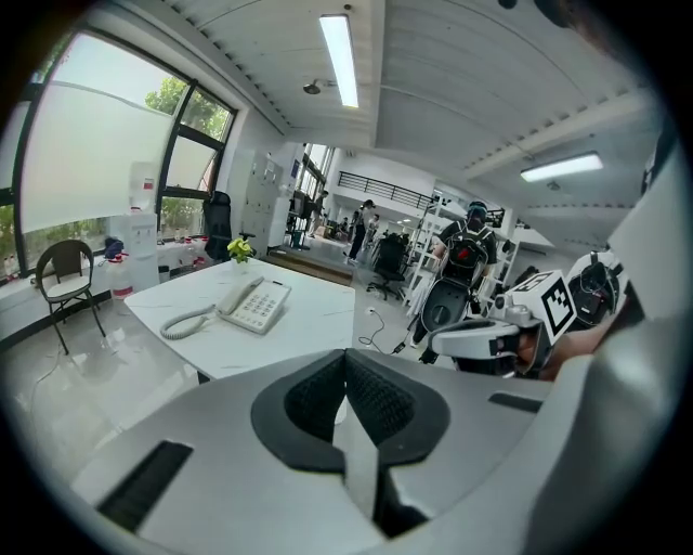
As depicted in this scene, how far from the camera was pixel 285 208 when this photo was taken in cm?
324.7

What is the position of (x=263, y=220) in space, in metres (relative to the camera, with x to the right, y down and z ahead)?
(-1.447, -0.953, 2.680)

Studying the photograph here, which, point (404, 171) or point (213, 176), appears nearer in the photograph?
point (213, 176)

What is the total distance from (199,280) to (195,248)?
1.866m

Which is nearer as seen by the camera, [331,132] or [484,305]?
[331,132]

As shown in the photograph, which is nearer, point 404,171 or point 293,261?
point 293,261

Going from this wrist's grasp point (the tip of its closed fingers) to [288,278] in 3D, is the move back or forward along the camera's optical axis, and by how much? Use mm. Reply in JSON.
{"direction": "forward", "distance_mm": 698}

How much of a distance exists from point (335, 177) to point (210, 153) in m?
3.419

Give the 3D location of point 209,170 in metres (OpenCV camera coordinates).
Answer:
(-2.128, -1.626, 1.880)

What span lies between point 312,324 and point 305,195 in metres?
4.650

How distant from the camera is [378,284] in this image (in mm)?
3302

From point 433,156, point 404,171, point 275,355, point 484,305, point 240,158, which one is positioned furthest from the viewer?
point 404,171

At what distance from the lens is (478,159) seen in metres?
2.005

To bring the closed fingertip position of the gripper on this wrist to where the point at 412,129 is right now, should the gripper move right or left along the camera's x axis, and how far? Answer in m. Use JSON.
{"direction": "right", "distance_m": 1.047}

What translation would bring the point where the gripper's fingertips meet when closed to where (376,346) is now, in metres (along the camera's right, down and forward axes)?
(0.325, 0.710, 1.509)

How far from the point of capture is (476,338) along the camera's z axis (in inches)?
5.23

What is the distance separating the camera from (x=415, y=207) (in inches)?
173.08

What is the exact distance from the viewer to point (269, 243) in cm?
308.3

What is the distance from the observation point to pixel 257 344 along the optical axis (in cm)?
36.1

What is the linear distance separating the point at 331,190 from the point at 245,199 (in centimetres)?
308.8

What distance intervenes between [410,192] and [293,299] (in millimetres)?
4912

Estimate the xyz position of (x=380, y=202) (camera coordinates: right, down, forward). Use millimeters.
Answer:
(1043, -2080, 4465)

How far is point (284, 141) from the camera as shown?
2.864 m

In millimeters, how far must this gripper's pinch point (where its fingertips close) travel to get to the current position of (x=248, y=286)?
482

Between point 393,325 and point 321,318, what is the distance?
5.891ft

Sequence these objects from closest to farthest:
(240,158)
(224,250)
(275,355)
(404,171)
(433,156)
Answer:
(275,355)
(224,250)
(240,158)
(433,156)
(404,171)

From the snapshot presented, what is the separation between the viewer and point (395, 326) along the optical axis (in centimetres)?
208.5
